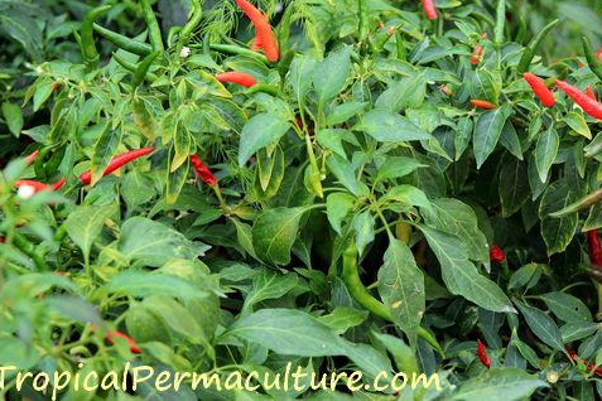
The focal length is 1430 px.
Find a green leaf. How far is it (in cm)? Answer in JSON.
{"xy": [401, 288], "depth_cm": 89.8}
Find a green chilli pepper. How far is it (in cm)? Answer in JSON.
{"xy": [369, 298], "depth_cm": 92.9}
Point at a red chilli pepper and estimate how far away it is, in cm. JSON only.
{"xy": [595, 106], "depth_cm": 90.4}
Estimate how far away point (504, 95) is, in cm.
99.6
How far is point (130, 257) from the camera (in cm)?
82.4
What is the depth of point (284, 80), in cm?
95.0
